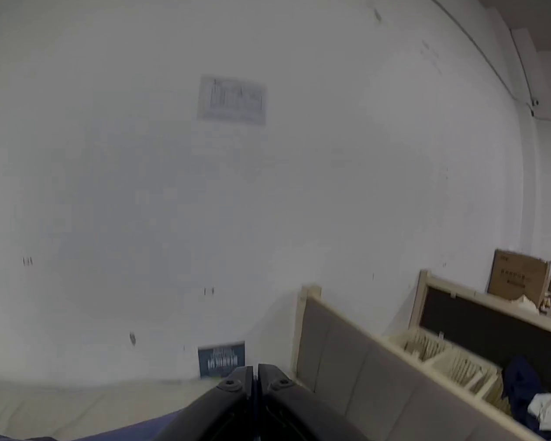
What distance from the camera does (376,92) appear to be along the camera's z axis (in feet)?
3.31

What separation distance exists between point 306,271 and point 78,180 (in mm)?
826

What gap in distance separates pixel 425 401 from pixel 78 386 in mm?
1040

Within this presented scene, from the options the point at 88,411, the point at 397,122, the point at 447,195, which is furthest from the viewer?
the point at 447,195

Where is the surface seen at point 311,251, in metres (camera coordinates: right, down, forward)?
(0.132, 0.112, 0.908)

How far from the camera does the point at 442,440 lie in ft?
0.80

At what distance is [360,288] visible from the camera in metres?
1.04

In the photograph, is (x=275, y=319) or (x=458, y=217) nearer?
(x=275, y=319)

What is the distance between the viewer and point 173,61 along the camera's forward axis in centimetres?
65.9

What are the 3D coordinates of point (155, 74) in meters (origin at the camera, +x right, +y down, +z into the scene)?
(-0.360, -0.474, 0.640)

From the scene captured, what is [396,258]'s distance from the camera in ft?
3.71

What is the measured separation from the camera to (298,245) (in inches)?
34.79

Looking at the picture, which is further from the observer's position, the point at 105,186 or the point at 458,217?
the point at 458,217

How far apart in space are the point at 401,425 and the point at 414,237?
1024 mm

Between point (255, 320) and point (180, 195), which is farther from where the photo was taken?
point (255, 320)

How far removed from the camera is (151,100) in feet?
2.12

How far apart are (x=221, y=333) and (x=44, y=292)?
2.041ft

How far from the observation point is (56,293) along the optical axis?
21.28 inches

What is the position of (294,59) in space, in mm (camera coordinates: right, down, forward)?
(77, -618, 833)

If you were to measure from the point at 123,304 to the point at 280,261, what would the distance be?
0.54 m

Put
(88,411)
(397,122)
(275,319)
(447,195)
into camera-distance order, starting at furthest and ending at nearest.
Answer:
(447,195) > (397,122) > (275,319) > (88,411)

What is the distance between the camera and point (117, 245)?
630 mm

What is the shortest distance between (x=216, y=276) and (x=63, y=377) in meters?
0.69
